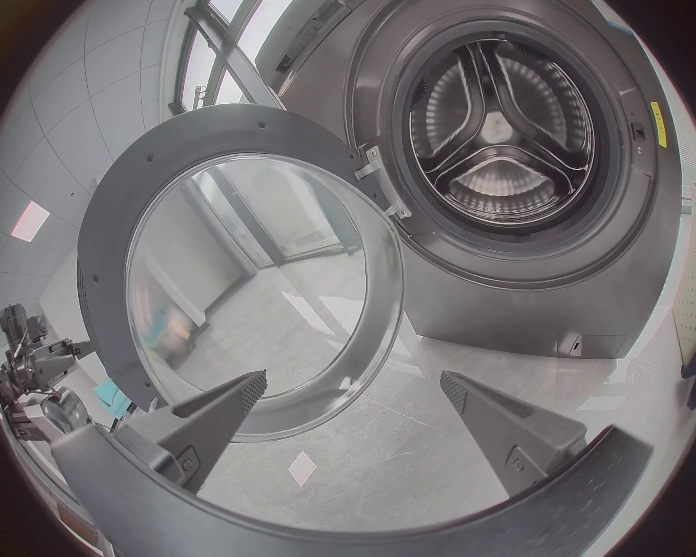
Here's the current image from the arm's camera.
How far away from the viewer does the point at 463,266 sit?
0.312 m.
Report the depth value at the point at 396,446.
0.350 m.
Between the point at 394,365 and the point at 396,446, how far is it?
0.240 m.
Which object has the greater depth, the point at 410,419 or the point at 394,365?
The point at 394,365.
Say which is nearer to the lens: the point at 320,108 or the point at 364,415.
The point at 320,108.
